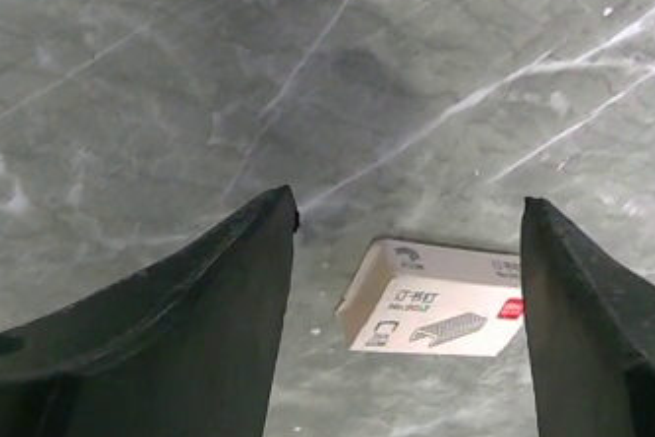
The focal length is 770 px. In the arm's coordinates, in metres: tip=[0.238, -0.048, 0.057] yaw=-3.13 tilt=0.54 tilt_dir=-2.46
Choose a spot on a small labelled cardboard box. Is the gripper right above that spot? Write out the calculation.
Small labelled cardboard box: at (421, 298)
Spot straight below the gripper: (328, 91)
Offset right in the picture ≈ 0.018 m
Offset up in the picture ≈ -0.062 m
Picture right, in the arm's axes = (cos(yaw), sin(yaw)) = (cos(-3.13), sin(-3.13)) = (-1.000, -0.012)
Picture up, in the arm's axes = (-sin(yaw), cos(yaw)) = (0.012, -1.000)
Move = offset right × picture right + offset up × picture up = 0.018 × (-1.000, -0.012) + (-0.062) × (0.012, -1.000) = (-0.019, 0.062) m
Target = tip + move = (0.238, -0.048) + (-0.019, 0.062) = (0.219, 0.014) m
Distance to move = √((-0.019)² + 0.062²) = 0.065 m
Lined up (within 0.02 m)? 0.065 ≥ 0.02, so no
